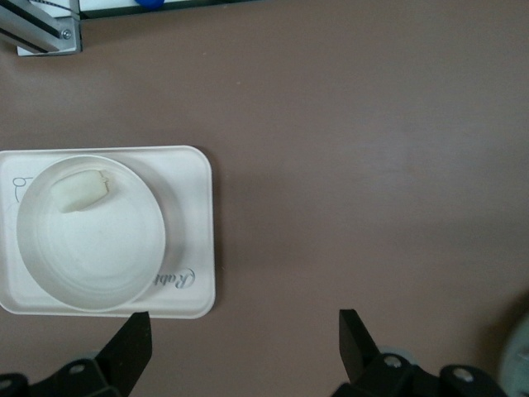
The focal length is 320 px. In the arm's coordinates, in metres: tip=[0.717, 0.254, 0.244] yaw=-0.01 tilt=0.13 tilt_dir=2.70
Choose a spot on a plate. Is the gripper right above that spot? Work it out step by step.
Plate: pixel (94, 256)
Spot straight below the gripper: (278, 235)
Gap right in the image ≈ -0.246 m
Gap up in the image ≈ -0.029 m
Image right, in the arm's axes = (cos(yaw), sin(yaw)) = (cos(-0.01), sin(-0.01)) = (1.000, -0.010)
Image up, in the arm's axes = (-sin(yaw), cos(yaw)) = (0.010, 1.000)
Move = gap right × image right + gap up × image up = -0.246 × (1.000, -0.010) + (-0.029) × (0.010, 1.000) = (-0.246, -0.027) m
New position = tip + move = (0.717, 0.254) + (-0.246, -0.027) = (0.471, 0.227) m
Length of the move = √((-0.246)² + (-0.027)²) = 0.247 m
Lined up (within 0.02 m)? 0.247 ≥ 0.02, so no
